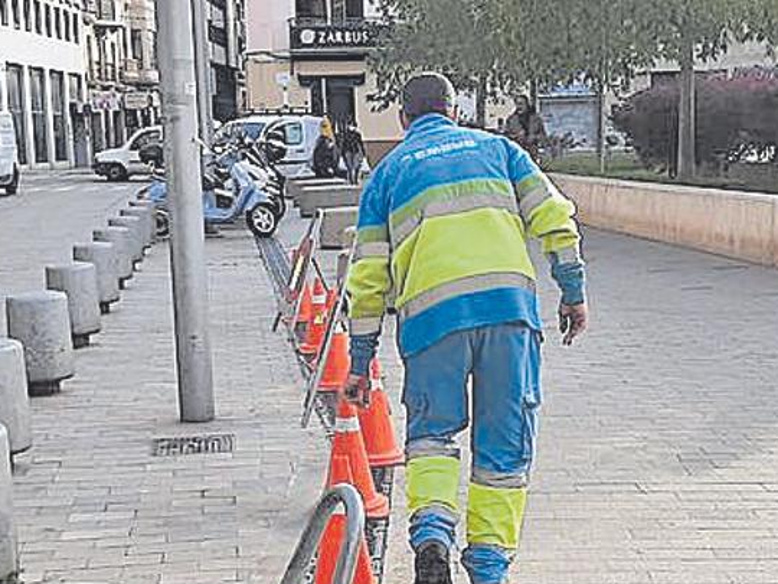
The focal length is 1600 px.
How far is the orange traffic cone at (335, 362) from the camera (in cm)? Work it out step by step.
Edges: (342, 332), (330, 392)
Real size ≈ 31.1 cm
Apparent size = √((342 − 330)² + (392 − 332)²) = 61 px
Depth = focal length × real size / apparent size = 1600 × 31.1 / 61 = 815.7 cm
